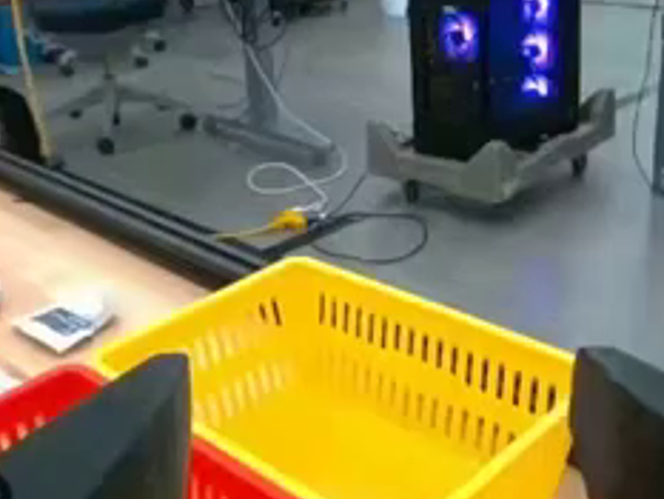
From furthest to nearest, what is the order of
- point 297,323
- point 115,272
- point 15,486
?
point 115,272, point 297,323, point 15,486

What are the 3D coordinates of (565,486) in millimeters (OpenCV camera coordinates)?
(85, 86, 341)

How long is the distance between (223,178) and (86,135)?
0.891 m

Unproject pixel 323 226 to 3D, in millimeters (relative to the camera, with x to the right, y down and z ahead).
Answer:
(-31, -71, 2813)

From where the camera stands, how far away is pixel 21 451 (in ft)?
0.249

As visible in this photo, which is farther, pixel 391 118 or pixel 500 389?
pixel 391 118

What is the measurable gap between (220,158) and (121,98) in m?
0.909

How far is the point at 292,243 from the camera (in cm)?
270.3

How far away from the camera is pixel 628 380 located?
0.094 meters

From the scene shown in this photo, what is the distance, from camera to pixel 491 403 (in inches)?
13.37

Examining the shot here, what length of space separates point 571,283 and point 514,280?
0.141m

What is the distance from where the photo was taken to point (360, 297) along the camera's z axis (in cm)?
37.6

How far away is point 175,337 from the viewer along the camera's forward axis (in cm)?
35.6

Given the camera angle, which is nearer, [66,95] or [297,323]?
[297,323]

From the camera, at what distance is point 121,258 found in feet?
1.797

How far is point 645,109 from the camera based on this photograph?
3586mm

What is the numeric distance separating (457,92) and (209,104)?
5.316 ft

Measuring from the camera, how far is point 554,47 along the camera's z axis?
2829 mm

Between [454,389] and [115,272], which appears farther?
[115,272]

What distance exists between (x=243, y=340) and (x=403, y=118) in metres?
3.446

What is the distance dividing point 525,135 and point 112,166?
1.574 metres

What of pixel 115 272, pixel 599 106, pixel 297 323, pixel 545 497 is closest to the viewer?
pixel 545 497

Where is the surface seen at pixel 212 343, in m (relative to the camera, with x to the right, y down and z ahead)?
(-0.049, 0.038, 0.370)
